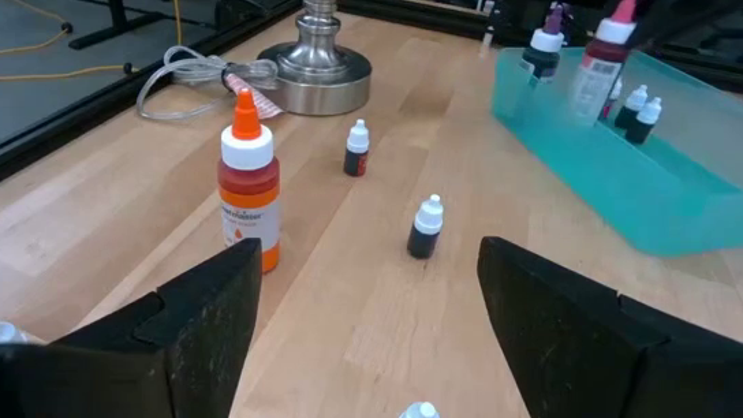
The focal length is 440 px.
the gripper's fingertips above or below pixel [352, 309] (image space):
Above.
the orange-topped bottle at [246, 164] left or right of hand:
Left.
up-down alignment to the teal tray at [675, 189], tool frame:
Down by 5 centimeters.
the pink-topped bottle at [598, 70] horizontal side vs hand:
Right.
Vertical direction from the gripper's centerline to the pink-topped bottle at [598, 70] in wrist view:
Up.
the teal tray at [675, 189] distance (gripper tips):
29 centimeters.
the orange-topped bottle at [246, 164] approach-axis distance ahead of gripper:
13 centimeters.
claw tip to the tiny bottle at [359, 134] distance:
26 centimeters.
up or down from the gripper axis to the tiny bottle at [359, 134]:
Down.
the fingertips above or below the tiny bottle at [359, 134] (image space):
Below.
